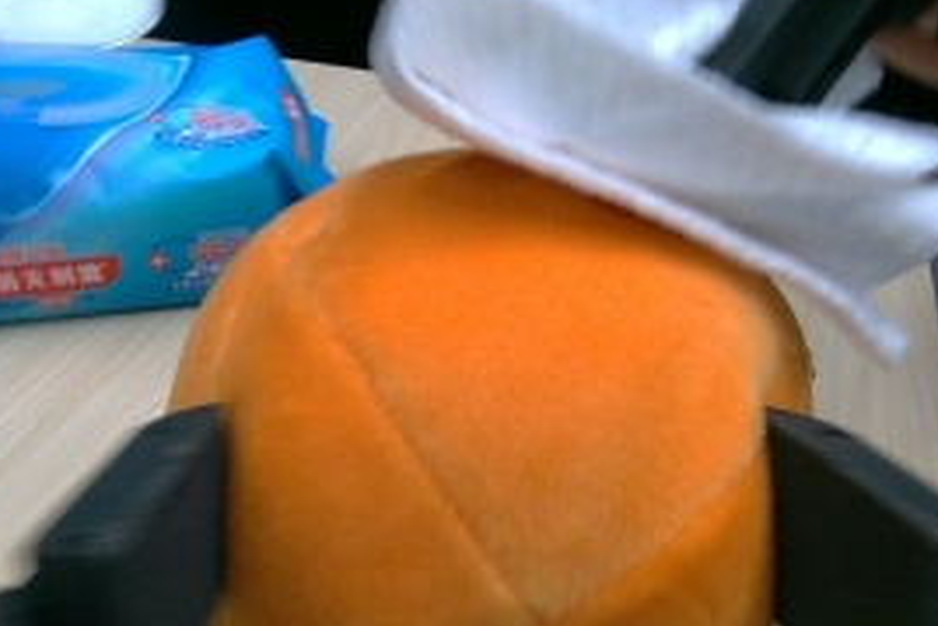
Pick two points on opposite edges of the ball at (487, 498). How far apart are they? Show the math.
Real size ≈ 6.3 cm
Endpoints: (231, 453), (772, 549)
Apparent size = √((772 − 231)² + (549 − 453)²) = 549 px
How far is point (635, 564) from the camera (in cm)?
7.9
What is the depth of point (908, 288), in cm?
31.0
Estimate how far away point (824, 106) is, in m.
0.104
